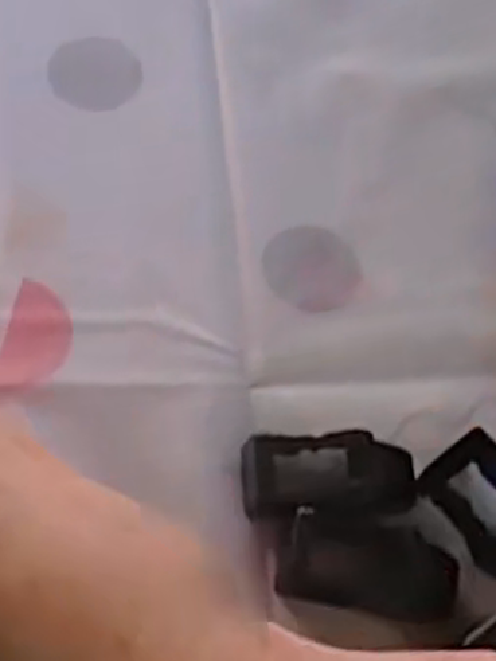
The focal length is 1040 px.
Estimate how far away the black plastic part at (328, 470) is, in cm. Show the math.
Edge pixels: (241, 479), (414, 470)
Real size ≈ 5.0 cm
Size in the image = √((414 − 241)² + (479 − 470)²) = 173 px
Depth = focal length × real size ÷ size in the image = 1040 × 5.0 ÷ 173 = 30.1 cm
